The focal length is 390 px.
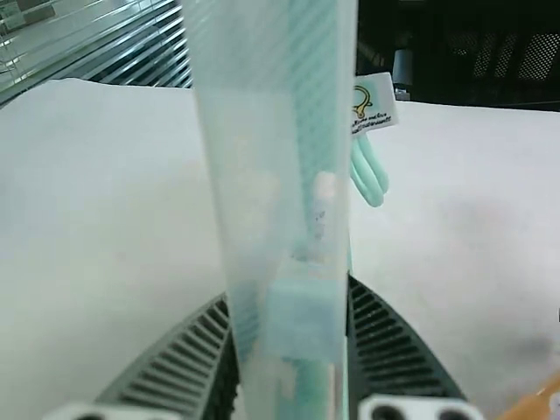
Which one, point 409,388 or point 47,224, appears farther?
point 47,224

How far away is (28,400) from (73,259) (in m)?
0.112

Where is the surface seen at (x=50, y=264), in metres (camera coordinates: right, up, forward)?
(-0.178, -0.035, 0.309)

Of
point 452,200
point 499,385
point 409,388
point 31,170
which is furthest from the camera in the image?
point 31,170

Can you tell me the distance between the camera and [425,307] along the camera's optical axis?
0.242m

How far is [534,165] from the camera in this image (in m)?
0.322

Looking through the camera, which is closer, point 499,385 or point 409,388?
point 409,388

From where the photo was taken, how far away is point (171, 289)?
273 millimetres

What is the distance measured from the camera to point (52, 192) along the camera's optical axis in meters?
0.386

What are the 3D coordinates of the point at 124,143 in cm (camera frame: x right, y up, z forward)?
(-17.1, 8.4, 43.7)

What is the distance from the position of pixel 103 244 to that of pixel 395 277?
22.5 centimetres

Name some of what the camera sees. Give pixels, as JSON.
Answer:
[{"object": "pouch", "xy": [272, 175]}, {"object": "small tag", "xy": [375, 102]}]

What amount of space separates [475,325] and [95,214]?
0.306 m

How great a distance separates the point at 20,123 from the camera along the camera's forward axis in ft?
1.694

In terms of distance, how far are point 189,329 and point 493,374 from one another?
163mm

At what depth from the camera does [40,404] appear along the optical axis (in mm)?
224

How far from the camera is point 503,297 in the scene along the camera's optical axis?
241mm

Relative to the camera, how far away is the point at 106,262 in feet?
0.993
